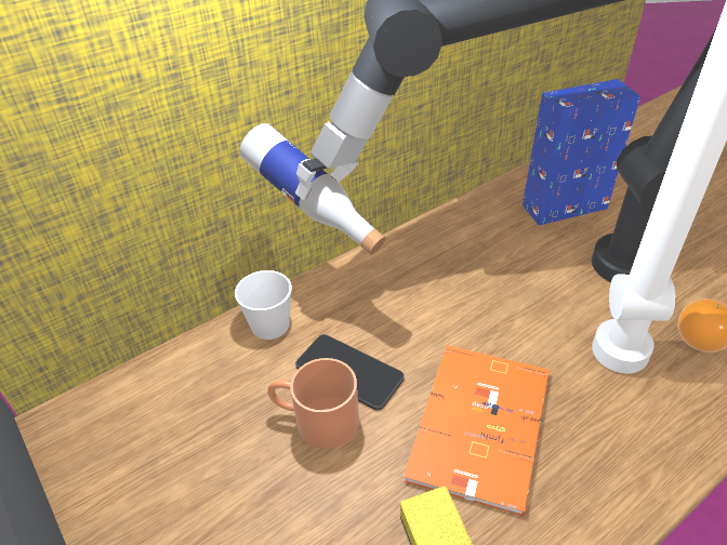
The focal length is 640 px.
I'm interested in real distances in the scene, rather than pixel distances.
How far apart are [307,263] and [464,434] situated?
23.56 inches

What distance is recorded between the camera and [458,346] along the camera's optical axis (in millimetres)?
940

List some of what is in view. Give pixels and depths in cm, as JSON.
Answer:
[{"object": "phone", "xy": [365, 366], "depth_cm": 91.0}, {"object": "cup", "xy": [265, 295], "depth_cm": 98.1}, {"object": "mug", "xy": [321, 394], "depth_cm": 87.6}, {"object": "bottle", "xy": [322, 186], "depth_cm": 83.9}]

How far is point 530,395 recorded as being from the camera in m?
0.859

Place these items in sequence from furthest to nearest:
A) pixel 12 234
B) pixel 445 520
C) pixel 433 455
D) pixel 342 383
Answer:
1. pixel 12 234
2. pixel 342 383
3. pixel 433 455
4. pixel 445 520

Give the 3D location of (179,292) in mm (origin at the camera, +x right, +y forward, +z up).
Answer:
(-327, 1158, -36)

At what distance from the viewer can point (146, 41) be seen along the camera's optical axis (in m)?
0.877

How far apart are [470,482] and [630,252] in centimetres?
46.4

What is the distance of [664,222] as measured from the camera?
728mm

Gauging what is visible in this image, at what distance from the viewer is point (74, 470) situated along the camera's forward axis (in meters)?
0.819

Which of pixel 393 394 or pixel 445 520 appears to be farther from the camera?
pixel 393 394

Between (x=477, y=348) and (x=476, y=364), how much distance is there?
41mm

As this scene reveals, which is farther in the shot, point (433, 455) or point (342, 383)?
point (342, 383)

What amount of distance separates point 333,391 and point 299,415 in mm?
85

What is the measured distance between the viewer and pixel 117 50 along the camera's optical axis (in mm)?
861

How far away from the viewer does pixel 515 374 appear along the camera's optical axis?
0.885 meters

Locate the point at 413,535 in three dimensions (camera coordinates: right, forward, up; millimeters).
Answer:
(56, 703, -290)

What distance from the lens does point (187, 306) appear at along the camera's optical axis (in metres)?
1.189
